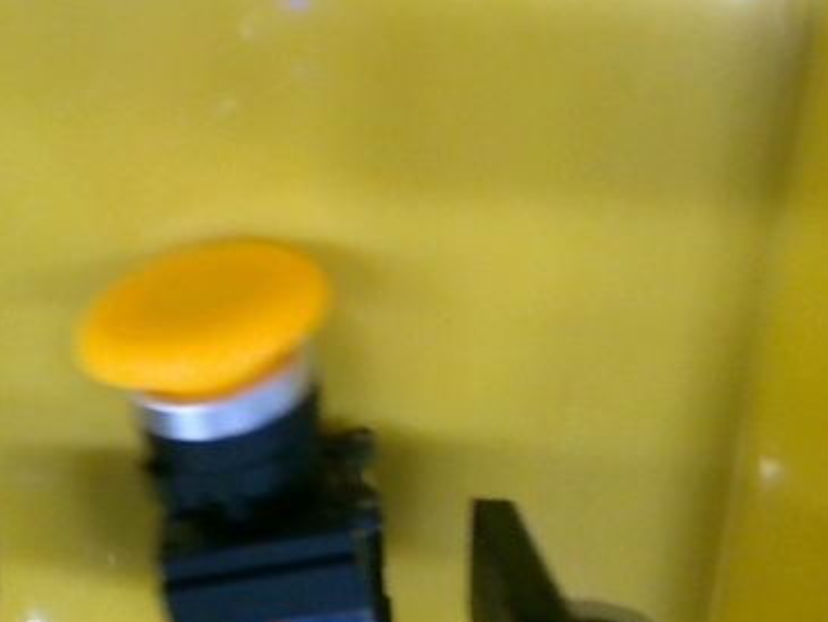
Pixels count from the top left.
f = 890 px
> width check, the yellow button vs 0.016 m: is it wider
(Y/N)
Y
> Find the depth of the yellow button. Answer in a sentence.
The camera is 0.130 m from the yellow button.
